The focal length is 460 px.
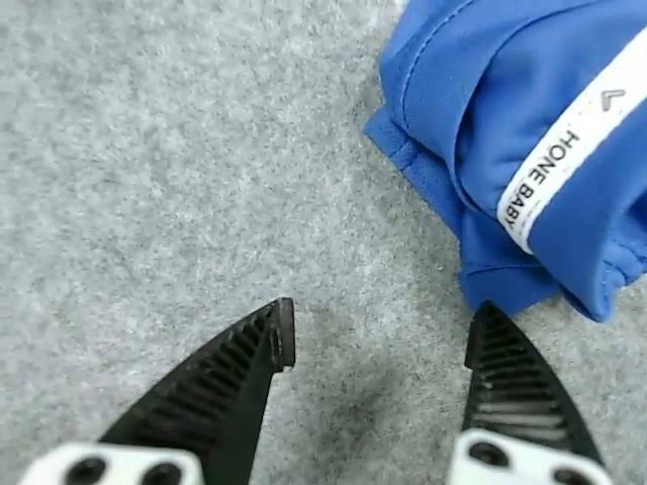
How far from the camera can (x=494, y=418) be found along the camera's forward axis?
8.8 cm

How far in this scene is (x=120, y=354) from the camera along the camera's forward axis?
142 millimetres

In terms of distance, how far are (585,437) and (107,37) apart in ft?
0.501

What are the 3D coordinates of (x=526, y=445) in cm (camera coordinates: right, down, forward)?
(3.6, 3.5, 7.7)

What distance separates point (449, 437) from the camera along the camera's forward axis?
15.7cm

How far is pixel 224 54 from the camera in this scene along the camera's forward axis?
14.0cm

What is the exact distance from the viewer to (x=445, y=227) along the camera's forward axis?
0.152 m

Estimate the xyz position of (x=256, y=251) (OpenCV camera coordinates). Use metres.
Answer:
(-0.017, 0.004, 0.145)

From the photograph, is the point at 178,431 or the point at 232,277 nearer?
the point at 178,431

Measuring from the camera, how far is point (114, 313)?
14.1cm

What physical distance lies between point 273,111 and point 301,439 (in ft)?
0.347

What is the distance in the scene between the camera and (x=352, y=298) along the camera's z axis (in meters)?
0.150

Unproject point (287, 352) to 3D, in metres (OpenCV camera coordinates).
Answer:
(-0.006, 0.030, 0.120)

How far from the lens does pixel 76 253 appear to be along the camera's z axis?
0.138 metres

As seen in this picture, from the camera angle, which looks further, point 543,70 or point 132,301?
point 132,301

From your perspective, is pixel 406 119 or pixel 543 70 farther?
pixel 406 119

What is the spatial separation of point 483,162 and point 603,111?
2.6cm

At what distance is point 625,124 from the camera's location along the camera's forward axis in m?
0.095

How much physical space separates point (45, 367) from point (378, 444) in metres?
0.108

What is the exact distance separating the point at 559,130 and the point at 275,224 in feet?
0.267

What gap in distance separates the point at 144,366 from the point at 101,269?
0.107 feet
